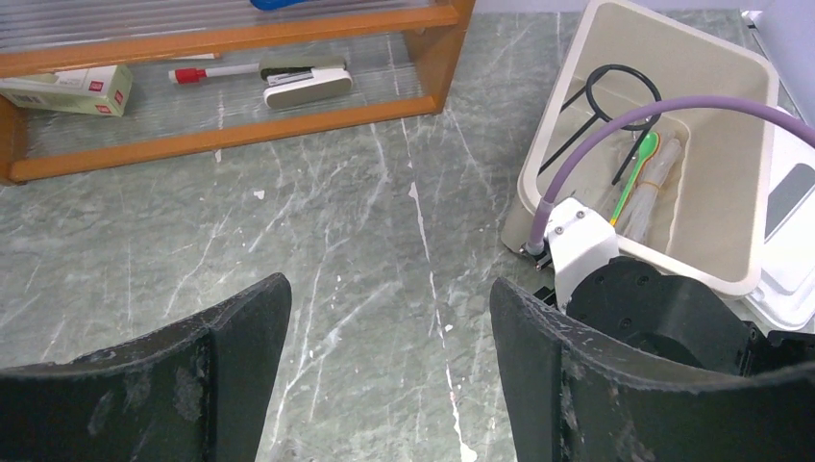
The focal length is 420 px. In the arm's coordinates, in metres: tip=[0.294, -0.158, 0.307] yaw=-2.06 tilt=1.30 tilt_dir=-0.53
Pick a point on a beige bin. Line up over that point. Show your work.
Beige bin: pixel (705, 231)
Where the gripper would land: (363, 367)
Error right in the picture ~ 0.336 m
Error up in the picture ~ 0.128 m
Picture right, in the arm's axes = (cos(yaw), sin(yaw)) = (cos(-2.06), sin(-2.06)) = (-0.470, -0.883)
Picture up, in the arm's axes = (-sin(yaw), cos(yaw)) = (0.883, -0.470)
Move = error right * picture right + error up * picture up = 0.336 * (-0.470, -0.883) + 0.128 * (0.883, -0.470) = (-0.045, -0.357) m
Target = tip + move = (0.294, -0.158) + (-0.045, -0.357) = (0.249, -0.515) m
Distance to move = sqrt((-0.045)**2 + (-0.357)**2) = 0.360 m
Already lined up (within 0.02 m)? 0.360 >= 0.02, so no
